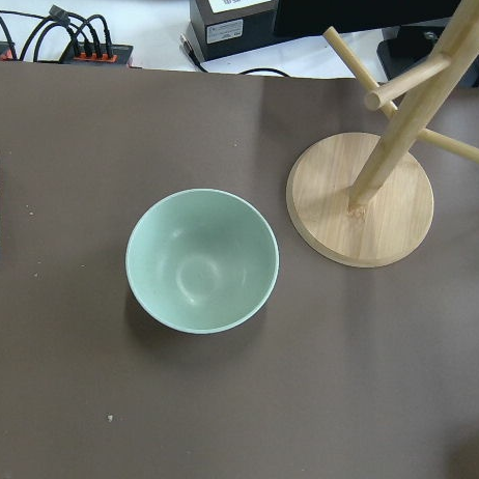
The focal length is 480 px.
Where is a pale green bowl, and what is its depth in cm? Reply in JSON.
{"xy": [202, 259], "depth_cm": 46.5}
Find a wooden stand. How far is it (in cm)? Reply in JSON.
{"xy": [359, 192], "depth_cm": 46.5}
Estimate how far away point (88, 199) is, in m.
0.50
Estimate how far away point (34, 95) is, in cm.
54.6
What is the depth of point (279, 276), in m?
0.47
